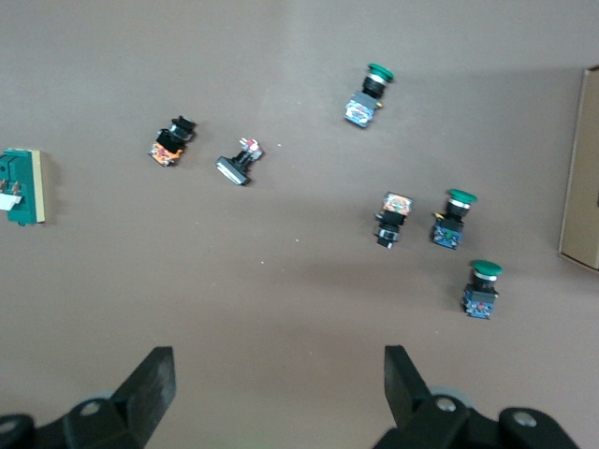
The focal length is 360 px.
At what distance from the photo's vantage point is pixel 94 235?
2.003ft

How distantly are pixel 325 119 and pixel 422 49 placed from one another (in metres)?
0.16

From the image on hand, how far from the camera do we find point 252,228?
0.56 metres

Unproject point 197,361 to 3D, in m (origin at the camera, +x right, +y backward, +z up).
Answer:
(-0.183, -0.630, -0.237)

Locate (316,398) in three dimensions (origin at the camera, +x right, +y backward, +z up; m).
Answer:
(0.025, -0.607, -0.290)

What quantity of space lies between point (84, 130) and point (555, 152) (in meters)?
0.69

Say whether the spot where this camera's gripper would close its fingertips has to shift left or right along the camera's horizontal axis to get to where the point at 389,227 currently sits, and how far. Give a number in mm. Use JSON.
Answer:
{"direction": "right", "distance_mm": 134}

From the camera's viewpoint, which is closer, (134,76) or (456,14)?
(456,14)

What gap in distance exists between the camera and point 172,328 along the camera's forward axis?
624 mm

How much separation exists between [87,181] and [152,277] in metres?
0.19

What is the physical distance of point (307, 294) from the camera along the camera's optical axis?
22.54 inches

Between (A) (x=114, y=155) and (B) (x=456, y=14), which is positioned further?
(A) (x=114, y=155)

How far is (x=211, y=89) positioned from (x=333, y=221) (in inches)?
10.43

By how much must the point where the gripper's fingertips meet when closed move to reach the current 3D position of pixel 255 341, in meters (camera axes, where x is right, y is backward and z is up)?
(-0.068, -0.440, -0.134)

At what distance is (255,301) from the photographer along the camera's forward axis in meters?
0.59

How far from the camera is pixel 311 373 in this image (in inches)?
23.61

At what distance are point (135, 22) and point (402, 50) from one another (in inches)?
15.33

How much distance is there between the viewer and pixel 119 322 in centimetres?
63.9

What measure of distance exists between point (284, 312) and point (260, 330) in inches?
2.08

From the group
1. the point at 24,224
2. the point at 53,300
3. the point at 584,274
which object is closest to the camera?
the point at 584,274

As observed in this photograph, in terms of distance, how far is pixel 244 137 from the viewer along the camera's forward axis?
1.764 ft

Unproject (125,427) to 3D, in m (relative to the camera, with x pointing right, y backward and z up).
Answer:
(-0.050, -0.102, -0.057)

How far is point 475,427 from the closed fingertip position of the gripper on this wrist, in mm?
87

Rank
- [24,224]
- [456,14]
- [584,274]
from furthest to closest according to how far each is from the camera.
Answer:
1. [24,224]
2. [584,274]
3. [456,14]

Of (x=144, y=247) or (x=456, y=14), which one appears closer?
(x=456, y=14)

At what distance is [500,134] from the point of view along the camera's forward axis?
48.4cm

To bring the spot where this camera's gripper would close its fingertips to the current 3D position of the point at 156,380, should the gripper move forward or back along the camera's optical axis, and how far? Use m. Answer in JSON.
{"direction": "back", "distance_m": 0.031}
